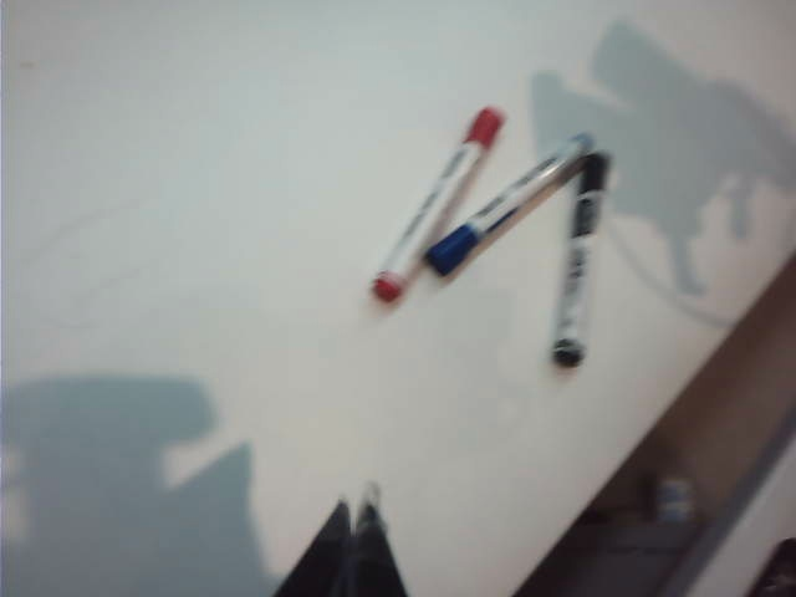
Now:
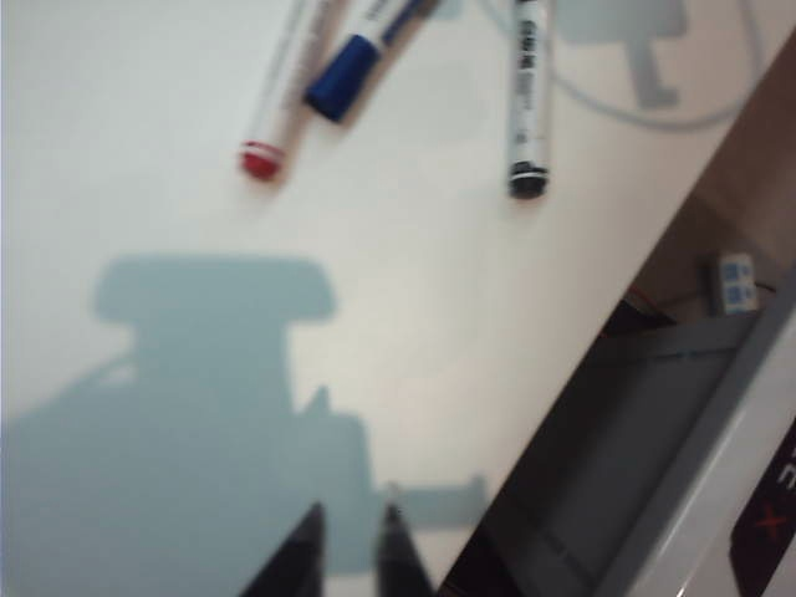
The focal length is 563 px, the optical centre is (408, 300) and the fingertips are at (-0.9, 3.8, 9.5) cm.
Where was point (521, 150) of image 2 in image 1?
[565, 330]
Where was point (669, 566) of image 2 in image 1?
out of view
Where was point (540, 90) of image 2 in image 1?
[584, 294]
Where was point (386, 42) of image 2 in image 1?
[486, 235]
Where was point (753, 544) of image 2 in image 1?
out of view
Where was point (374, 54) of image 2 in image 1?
[477, 240]
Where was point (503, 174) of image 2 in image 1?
[547, 345]
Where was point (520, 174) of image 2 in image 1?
[562, 348]
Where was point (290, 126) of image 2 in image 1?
[413, 270]
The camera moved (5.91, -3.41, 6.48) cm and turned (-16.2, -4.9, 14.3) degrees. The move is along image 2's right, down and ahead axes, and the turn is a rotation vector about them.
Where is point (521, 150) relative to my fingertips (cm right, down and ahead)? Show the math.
Match in image 1: (565, 330)
Lens distortion: small
Without the rotation = (565, 330) rotated by (16.2, 4.9, -14.3) degrees = (607, 119)
Parallax in x = 607 − 521 = 86 px
Pixels from centre = 607 − 408 = 199 px
Depth = (focal length × move right − pixels from centre × move ahead) / parallax = (563 × 5.91 − 199 × 6.48) / 86 = (3327.33 − 1289.52) / 86 = 2037.81 / 86 = 23.7 cm
Right of the camera = (x − centre x) × depth / focal length = (521 − 408) × 23.7 / 563 = 4.8 cm
Down from the camera = (y − centre y) × depth / focal length = (150 − 300) × 23.7 / 563 = -6.3 cm
From the fingertips = (right, down, depth) − fingertips = (4.8, -6.3, 23.7) − (-0.9, 3.8, 9.5) = (5.7, -10.1, 14.2) cm
If I closed now, would that point be between the fingertips? no
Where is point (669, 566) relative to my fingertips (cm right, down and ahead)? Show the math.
Match in image 1: out of view, so can't triangulate
Depth by eye ≈ 24.3 cm
Right of the camera = (x − centre x) × depth / focal length = (669 − 408) × 24.3 / 563 = 11.3 cm
Down from the camera = (y − centre y) × depth / focal length = (566 − 300) × 24.3 / 563 = 11.5 cm
From the fingertips = (right, down, depth) − fingertips = (11.3, 11.5, 24.3) − (-0.9, 3.8, 9.5) = (12.2, 7.7, 14.8) cm
If I closed now, would that point be between the fingertips? no
